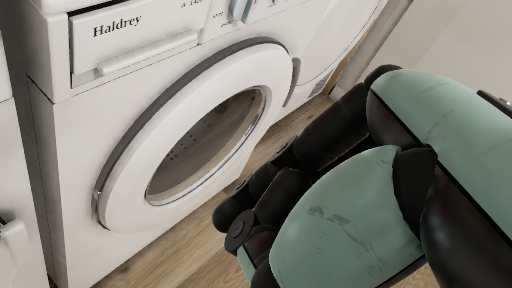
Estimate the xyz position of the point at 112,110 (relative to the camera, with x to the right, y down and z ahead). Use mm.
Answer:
(-189, -44, 543)

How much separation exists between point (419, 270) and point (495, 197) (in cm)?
145.5

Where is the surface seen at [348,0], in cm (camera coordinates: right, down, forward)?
(24.2, -37.5, 108.1)

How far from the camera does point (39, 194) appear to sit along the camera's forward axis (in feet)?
2.24

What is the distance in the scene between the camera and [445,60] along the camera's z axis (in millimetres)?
1361

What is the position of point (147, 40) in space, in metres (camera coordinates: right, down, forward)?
(-0.127, -0.121, 0.484)

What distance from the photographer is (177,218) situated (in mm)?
1152

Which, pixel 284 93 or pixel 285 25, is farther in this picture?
pixel 284 93

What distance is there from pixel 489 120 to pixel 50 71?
0.43 metres

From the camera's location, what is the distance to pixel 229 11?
0.56 m

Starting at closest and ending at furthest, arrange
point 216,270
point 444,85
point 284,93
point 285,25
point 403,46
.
point 444,85 < point 285,25 < point 284,93 < point 216,270 < point 403,46

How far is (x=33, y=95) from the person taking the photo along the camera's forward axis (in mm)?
480

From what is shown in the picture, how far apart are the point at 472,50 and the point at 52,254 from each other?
4.233ft

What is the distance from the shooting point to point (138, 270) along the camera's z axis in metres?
1.08

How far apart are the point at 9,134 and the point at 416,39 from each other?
1.28 metres

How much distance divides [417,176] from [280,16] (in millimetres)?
683

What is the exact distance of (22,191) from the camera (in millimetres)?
573

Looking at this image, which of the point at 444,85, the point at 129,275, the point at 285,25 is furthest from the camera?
the point at 129,275

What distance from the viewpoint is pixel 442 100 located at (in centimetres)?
8.5

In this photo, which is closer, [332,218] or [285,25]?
[332,218]

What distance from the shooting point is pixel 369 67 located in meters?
1.56

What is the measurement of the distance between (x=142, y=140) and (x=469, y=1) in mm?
1107

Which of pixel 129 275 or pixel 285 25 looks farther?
pixel 129 275
